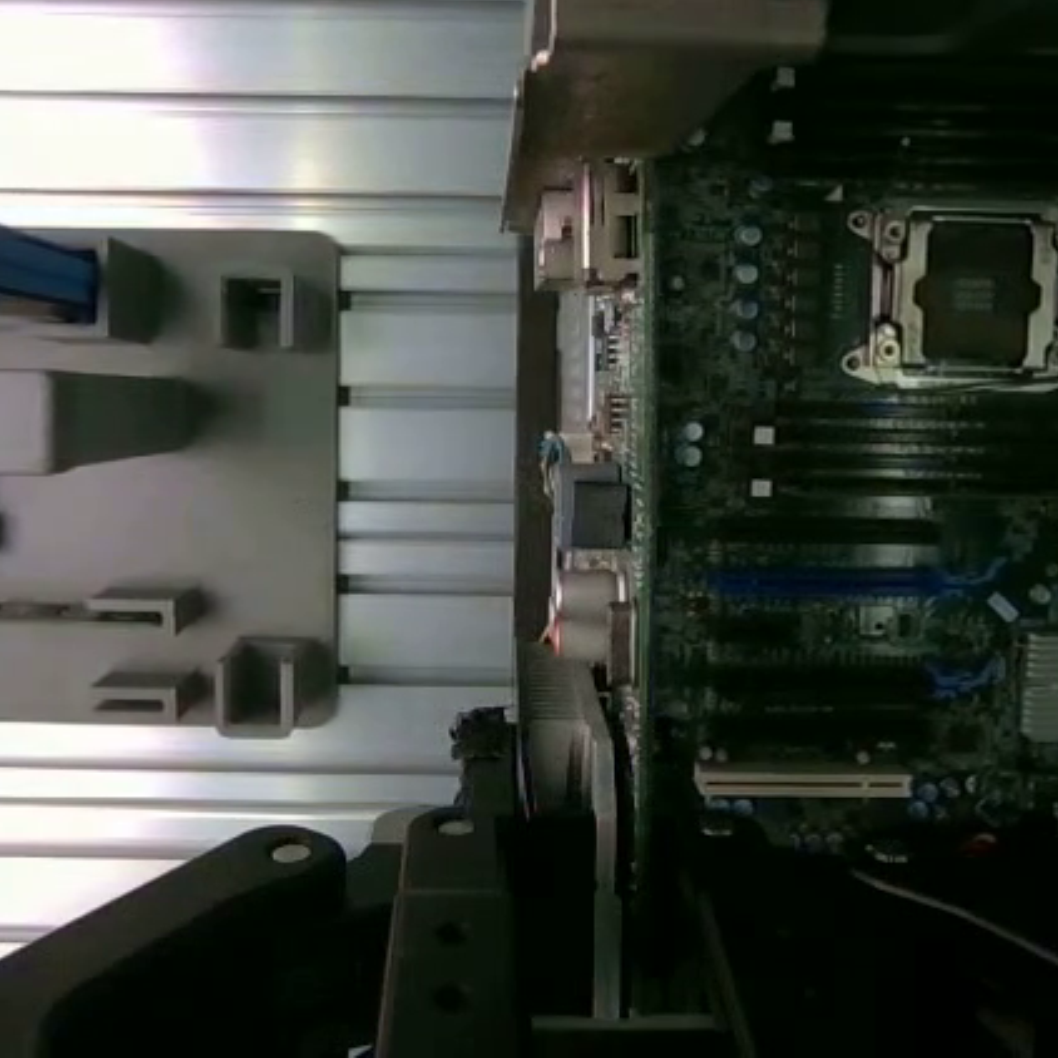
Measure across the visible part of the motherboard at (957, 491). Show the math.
True size ≈ 30.6 cm
Opposite edges: (957, 66), (957, 826)
Apparent size = 826 − 66 = 760 px
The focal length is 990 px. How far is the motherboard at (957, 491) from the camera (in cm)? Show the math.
Depth = focal length × true size / apparent size = 990 × 30.6 / 760 = 39.9 cm
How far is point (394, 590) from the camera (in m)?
0.42
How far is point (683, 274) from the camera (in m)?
0.39
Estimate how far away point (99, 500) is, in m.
0.41
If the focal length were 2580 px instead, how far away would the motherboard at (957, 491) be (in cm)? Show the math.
Depth = focal length × true size / apparent size = 2580 × 30.6 / 760 = 103.9 cm
